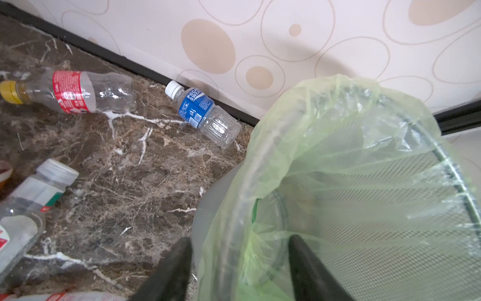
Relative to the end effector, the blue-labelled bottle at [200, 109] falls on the left.
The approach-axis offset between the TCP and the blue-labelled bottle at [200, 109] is 253 mm.
